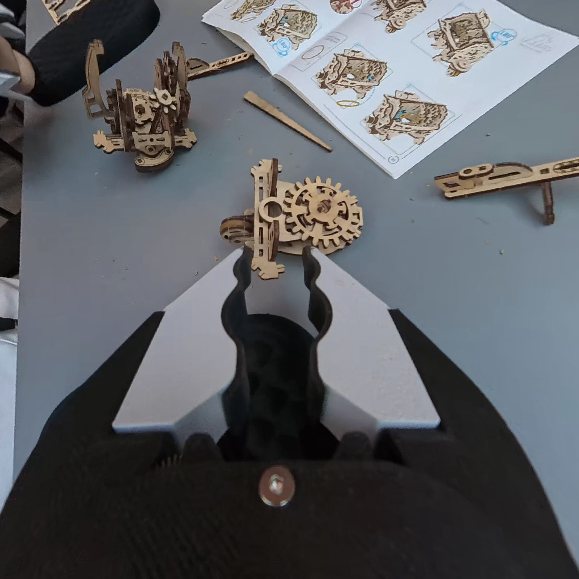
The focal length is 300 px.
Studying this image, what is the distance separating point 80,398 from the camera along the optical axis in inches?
2.70

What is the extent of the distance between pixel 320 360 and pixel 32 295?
27.7 centimetres

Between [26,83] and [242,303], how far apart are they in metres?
0.34

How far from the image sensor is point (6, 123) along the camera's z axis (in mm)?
1647

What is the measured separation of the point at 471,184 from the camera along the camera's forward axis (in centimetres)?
16.4

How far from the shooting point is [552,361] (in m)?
0.14

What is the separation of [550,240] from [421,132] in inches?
3.83

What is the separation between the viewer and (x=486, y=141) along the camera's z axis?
179 mm

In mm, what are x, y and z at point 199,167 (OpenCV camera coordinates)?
(-73, -100, 239)

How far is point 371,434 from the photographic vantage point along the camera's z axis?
6.5cm

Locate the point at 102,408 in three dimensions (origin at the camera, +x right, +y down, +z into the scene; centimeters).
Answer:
(-4.1, 2.6, 6.7)

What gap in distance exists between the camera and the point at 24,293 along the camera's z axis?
24.9 centimetres

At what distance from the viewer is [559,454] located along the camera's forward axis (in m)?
0.13

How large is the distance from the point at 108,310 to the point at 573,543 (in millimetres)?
269

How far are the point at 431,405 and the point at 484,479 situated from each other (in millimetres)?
15

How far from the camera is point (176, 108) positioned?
0.21m

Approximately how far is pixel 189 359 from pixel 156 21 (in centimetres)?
43.4

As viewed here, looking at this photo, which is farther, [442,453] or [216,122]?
[216,122]

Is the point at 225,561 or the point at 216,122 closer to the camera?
the point at 225,561

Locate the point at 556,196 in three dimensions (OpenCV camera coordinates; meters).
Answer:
(0.139, -0.049, 0.159)
